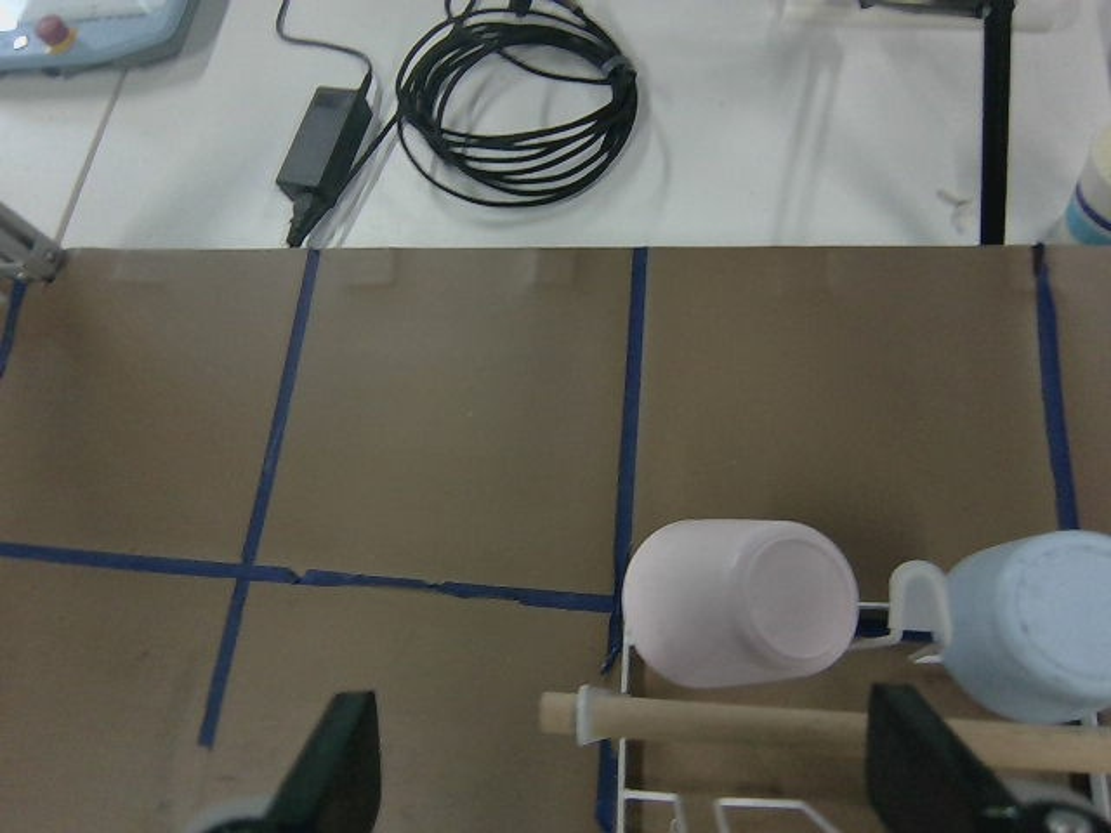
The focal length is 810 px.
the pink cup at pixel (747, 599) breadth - 6.7 cm
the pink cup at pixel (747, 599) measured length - 9.9 cm
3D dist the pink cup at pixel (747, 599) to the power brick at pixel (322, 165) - 54.0 cm
